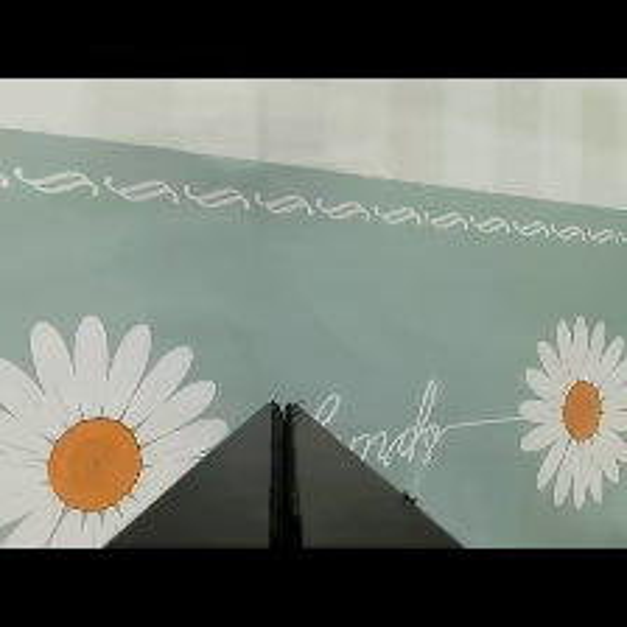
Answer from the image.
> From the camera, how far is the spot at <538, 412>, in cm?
42.2 centimetres
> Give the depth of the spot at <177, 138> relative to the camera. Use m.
0.298 metres
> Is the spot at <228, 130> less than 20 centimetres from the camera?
No
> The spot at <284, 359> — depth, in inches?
12.9 inches
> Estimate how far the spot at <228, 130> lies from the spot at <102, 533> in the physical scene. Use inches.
7.3 inches
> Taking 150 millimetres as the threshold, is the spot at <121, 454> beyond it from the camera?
Yes
